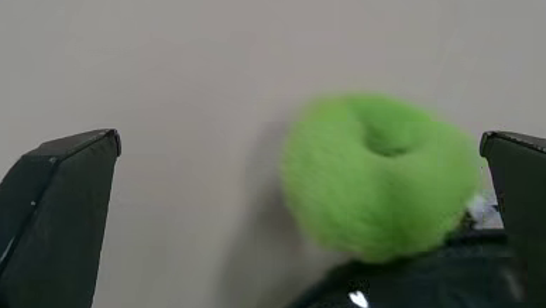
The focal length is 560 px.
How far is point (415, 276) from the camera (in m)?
0.15
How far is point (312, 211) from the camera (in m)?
0.15
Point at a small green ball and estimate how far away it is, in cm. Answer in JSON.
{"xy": [377, 174], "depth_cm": 14.9}
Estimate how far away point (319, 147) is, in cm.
15.8
